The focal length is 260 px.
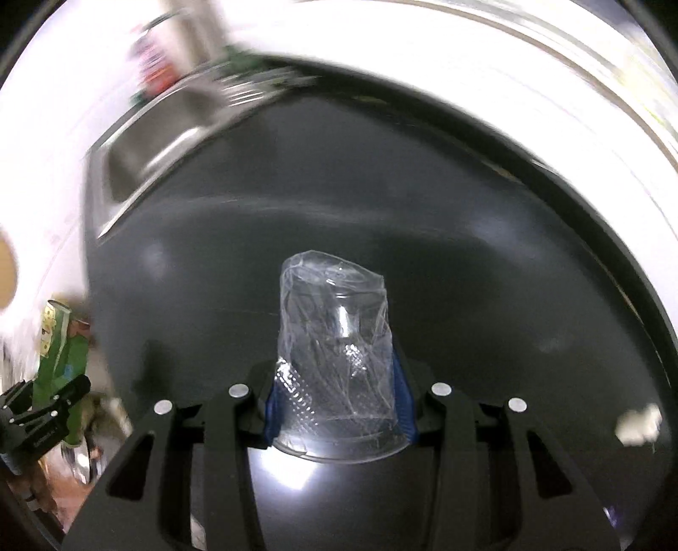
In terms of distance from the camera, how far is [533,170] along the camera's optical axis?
23.4 centimetres

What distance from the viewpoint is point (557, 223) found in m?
0.242

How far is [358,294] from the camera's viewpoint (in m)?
0.110

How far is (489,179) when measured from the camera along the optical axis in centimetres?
27.1

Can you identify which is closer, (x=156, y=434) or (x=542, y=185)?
(x=156, y=434)

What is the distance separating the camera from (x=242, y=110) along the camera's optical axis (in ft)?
1.179

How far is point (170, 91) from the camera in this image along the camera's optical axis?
510mm

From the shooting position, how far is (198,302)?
0.237 metres

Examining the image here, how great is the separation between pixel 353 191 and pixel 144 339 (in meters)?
0.285

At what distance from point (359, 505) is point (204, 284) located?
255 mm

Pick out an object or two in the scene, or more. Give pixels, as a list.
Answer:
- small white scrap (637, 424)
- crumpled clear plastic cup (334, 352)

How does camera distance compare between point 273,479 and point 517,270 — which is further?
point 517,270

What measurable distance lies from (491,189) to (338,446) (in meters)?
0.309

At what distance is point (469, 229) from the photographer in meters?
0.246

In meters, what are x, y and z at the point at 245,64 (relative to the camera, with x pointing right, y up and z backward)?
(-0.220, 0.495, -0.420)

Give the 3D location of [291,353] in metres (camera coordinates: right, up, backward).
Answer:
(-0.019, -0.028, -0.096)

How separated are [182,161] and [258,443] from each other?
16.71 inches

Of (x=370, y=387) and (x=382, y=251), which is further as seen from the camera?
(x=382, y=251)
